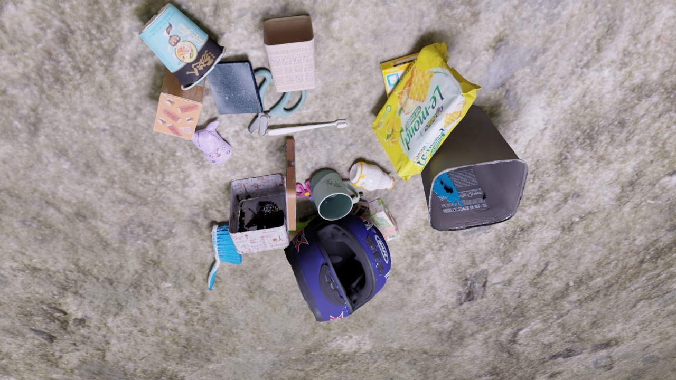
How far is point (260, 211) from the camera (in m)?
1.244
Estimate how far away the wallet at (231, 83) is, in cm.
97.3
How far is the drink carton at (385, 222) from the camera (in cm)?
130.7
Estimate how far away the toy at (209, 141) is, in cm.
106.8
